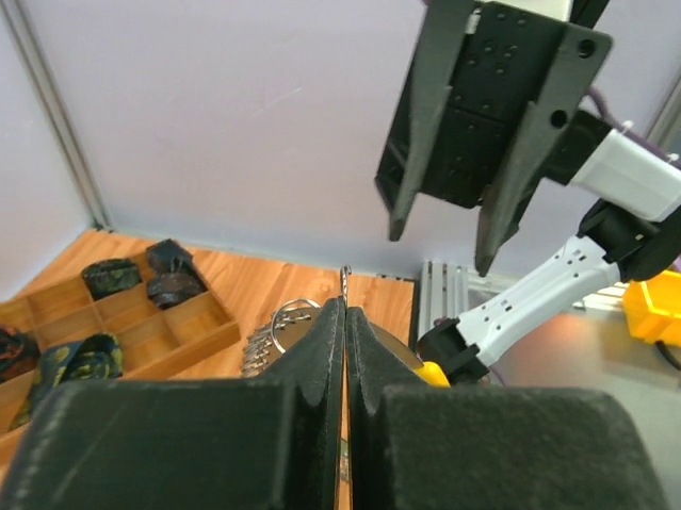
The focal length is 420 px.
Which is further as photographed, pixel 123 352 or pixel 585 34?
pixel 123 352

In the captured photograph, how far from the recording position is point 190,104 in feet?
2.427

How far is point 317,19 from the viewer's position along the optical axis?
2.025 ft

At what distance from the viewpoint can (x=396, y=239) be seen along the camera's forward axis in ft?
0.585

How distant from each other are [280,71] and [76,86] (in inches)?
15.39

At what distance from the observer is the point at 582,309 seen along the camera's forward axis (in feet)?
2.569

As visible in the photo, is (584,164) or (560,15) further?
(584,164)

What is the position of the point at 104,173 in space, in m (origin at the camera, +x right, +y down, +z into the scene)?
(-0.490, -0.171, 0.866)

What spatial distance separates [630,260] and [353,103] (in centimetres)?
45.8

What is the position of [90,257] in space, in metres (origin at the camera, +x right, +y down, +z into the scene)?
(-0.504, 0.004, 0.837)

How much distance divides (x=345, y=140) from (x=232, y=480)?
0.732 meters

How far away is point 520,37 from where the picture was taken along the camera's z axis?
0.199 m

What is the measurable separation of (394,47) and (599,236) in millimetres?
392

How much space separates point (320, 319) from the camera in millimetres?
120

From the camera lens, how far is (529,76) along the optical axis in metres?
0.204

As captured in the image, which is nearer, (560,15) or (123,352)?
(560,15)

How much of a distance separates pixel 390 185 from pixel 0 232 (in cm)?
79.3

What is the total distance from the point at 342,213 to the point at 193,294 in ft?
1.043

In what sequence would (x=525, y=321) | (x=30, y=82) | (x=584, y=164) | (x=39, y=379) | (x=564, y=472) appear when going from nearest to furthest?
(x=564, y=472)
(x=584, y=164)
(x=525, y=321)
(x=39, y=379)
(x=30, y=82)

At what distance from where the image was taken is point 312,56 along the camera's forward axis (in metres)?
0.651

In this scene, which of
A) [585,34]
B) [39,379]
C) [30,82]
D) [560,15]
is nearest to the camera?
[585,34]

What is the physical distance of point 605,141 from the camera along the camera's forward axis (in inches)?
13.40

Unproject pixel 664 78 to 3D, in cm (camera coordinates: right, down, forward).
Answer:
(45.8, -25.0, 57.8)
